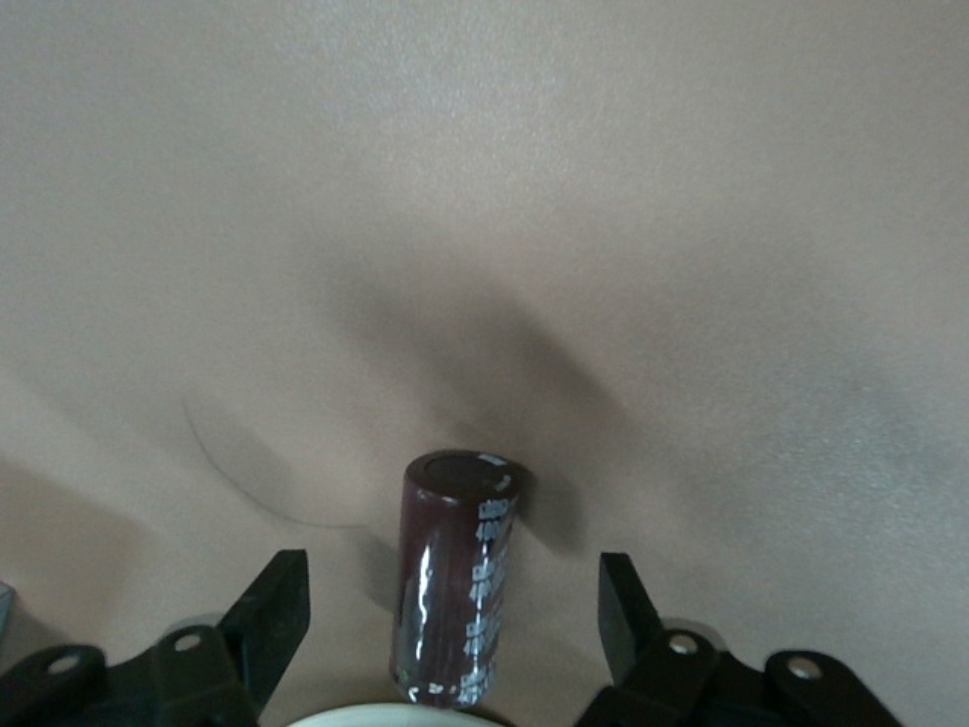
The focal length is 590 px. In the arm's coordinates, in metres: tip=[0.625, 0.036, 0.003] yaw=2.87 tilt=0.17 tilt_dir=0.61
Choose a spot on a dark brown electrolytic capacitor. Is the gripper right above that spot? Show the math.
Dark brown electrolytic capacitor: at (458, 583)
Where the gripper would land: (452, 591)
Offset right in the image ≈ 0.004 m
Offset up in the image ≈ 0.014 m
Image right, in the arm's axes = (cos(yaw), sin(yaw)) = (cos(2.87), sin(2.87)) = (-0.963, 0.268)
Image up, in the arm's axes = (-sin(yaw), cos(yaw)) = (-0.268, -0.963)
Move = offset right × image right + offset up × image up = 0.004 × (-0.963, 0.268) + 0.014 × (-0.268, -0.963) = (-0.008, -0.012) m
Goal = tip + move = (0.625, 0.036) + (-0.008, -0.012) = (0.617, 0.024) m
Distance to move = √((-0.008)² + (-0.012)²) = 0.014 m
Lined up (within 0.02 m)? 0.014 < 0.02, so yes
